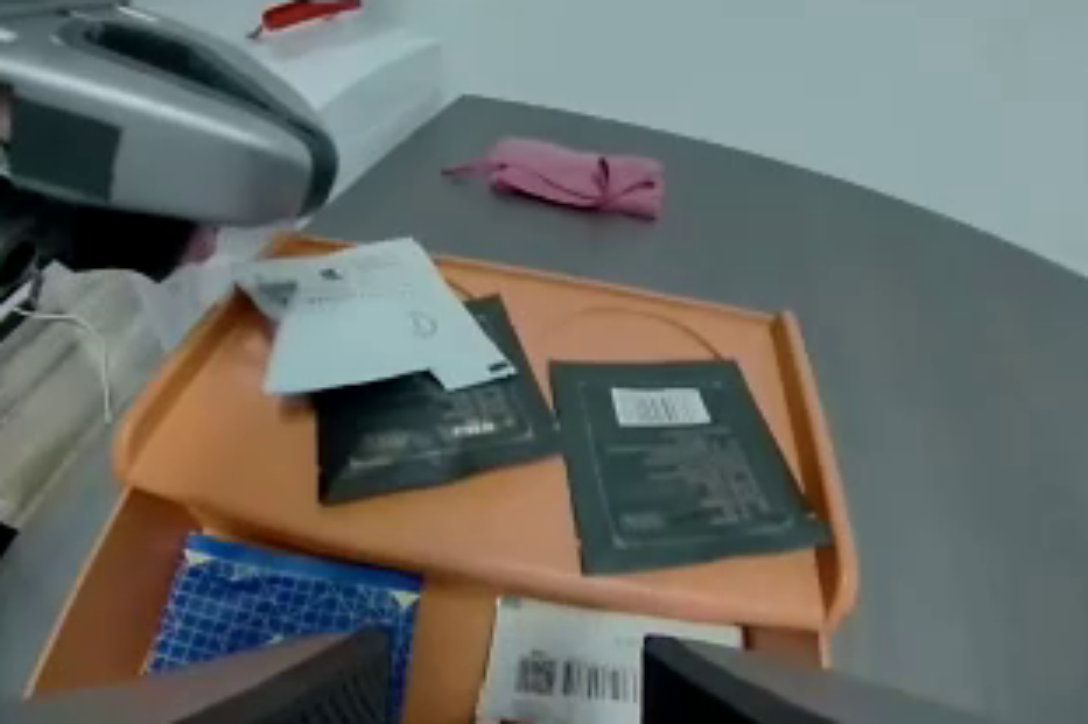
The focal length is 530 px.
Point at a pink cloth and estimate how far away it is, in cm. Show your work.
Location: (571, 173)
Endpoints: (472, 160), (662, 193)
Span in pixels = √((662 - 472)² + (193 - 160)²) = 193 px
Physical span ≈ 17.1 cm
Distance = focal length · physical span / span in pixels = 530 · 17.1 / 193 = 47.0 cm
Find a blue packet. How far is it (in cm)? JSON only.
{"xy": [225, 610], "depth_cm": 17.3}
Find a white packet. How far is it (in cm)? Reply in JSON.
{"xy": [358, 320], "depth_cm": 17.2}
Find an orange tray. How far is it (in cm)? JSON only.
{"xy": [197, 459], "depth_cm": 15.8}
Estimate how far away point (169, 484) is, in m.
0.15
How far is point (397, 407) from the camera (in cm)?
17.0
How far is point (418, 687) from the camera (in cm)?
17.2
